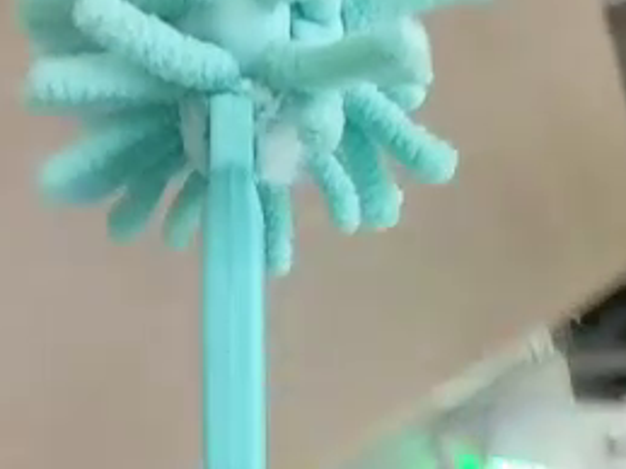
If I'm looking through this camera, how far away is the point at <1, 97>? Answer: 45 centimetres
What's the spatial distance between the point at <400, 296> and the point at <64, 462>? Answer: 29 centimetres
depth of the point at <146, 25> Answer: 12 centimetres
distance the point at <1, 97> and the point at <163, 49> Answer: 36 centimetres
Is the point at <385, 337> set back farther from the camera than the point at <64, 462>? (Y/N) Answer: Y
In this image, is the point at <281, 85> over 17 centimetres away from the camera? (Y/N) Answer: N
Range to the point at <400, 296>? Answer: 64 centimetres
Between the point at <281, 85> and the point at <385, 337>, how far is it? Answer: 51 centimetres
